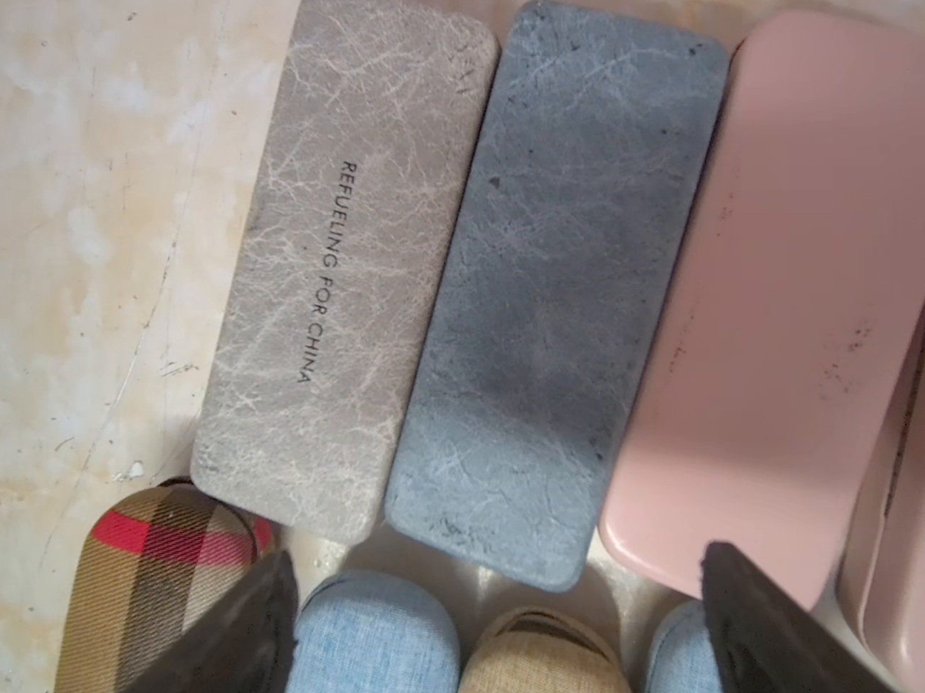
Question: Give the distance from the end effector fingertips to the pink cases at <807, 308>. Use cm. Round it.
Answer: ~12 cm

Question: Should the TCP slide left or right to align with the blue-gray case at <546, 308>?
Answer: right

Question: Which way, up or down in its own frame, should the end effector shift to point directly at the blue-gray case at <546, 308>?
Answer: up

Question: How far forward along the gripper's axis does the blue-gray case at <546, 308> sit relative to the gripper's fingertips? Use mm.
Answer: ~73 mm

